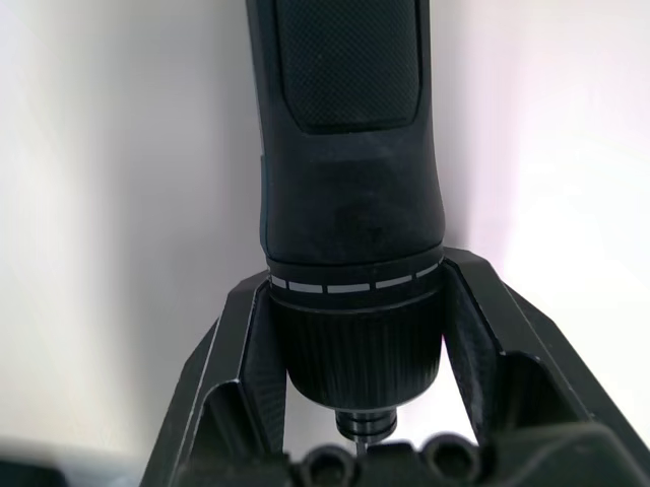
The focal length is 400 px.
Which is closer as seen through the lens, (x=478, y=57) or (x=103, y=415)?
(x=478, y=57)

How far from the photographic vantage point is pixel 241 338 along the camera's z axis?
68 millimetres

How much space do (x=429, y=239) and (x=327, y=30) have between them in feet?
0.13

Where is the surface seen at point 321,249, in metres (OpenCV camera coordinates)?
(-0.001, 0.002, 0.072)

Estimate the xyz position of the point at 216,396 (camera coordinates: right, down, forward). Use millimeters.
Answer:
(-17, 24, 60)

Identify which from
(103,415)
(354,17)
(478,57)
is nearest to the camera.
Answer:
(354,17)

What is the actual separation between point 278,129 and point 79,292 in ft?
0.34

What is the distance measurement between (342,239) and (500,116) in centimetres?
6.2

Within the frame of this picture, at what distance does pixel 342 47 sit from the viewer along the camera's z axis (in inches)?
2.53

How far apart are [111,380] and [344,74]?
0.13 meters

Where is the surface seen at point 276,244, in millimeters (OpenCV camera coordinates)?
(-9, 1, 77)

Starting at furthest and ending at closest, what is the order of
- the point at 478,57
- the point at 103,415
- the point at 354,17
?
the point at 103,415, the point at 478,57, the point at 354,17

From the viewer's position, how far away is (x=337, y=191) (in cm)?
7.0

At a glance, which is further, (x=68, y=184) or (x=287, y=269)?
(x=68, y=184)

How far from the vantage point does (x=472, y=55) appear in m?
0.10

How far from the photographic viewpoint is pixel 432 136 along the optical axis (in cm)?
7.5

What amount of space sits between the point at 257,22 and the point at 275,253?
41mm

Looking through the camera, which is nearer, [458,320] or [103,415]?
[458,320]

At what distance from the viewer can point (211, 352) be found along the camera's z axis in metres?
0.07

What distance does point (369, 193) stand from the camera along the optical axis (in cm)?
7.0

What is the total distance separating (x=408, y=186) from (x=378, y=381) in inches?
1.56

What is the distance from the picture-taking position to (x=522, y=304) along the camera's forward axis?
0.07 m

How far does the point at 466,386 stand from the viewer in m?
0.07
